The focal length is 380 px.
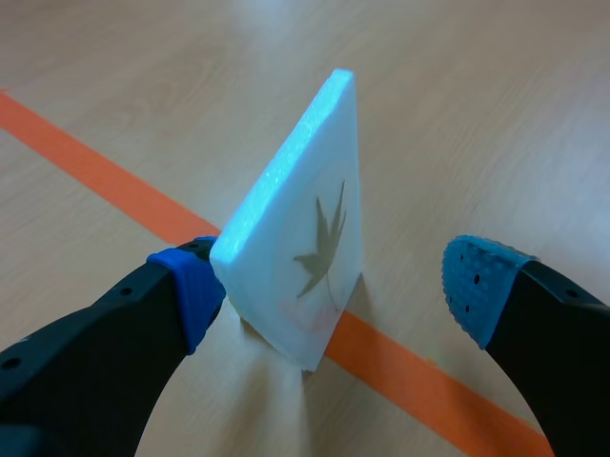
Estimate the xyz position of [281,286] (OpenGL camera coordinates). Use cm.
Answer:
(-0.6, -1.2, -8.9)

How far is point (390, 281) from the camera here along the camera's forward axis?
158mm

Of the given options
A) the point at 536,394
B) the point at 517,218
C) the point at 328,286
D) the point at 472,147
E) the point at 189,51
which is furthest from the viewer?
the point at 189,51

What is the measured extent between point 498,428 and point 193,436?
0.340 ft

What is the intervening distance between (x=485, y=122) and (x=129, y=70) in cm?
23.8

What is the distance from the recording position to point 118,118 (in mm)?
232

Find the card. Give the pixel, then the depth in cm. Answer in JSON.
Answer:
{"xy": [299, 253], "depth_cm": 9.2}

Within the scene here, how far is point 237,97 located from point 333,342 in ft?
0.548

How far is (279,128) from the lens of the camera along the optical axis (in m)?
0.217

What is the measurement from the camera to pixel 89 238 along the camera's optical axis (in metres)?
0.181

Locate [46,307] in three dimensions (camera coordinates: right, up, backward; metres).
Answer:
(-0.114, -0.031, -0.161)

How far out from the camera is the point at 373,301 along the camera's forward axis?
15.3cm

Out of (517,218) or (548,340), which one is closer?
(548,340)

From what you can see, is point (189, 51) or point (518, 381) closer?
point (518, 381)

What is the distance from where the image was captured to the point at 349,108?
0.093 metres

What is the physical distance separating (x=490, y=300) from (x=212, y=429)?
10.1cm

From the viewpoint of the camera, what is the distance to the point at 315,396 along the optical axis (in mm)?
134

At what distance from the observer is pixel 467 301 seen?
111mm
